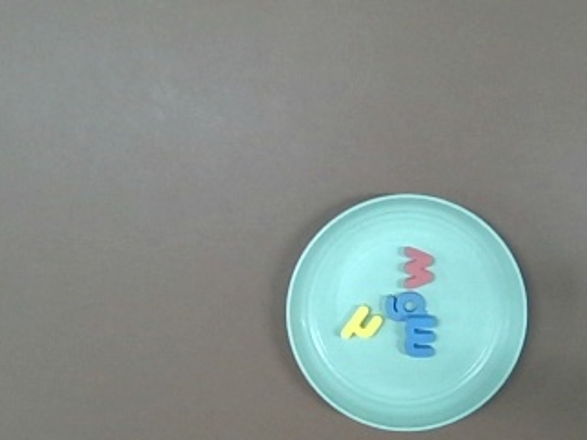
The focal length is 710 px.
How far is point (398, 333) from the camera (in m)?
0.611
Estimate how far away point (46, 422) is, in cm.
63.1
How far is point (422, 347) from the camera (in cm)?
60.8
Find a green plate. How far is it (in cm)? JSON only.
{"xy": [387, 386], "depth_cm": 61.5}
